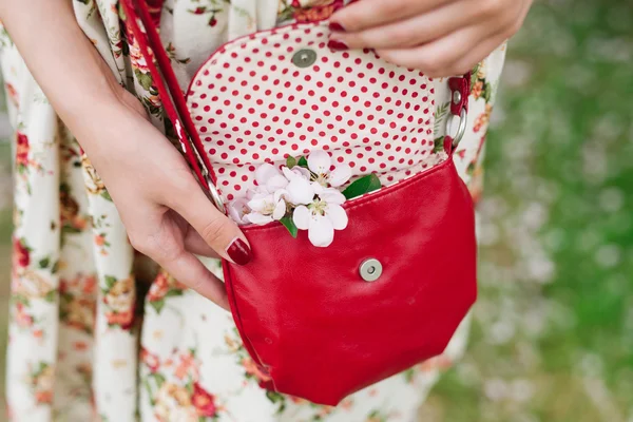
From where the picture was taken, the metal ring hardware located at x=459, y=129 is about 639mm away.
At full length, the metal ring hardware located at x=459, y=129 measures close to 25mm.
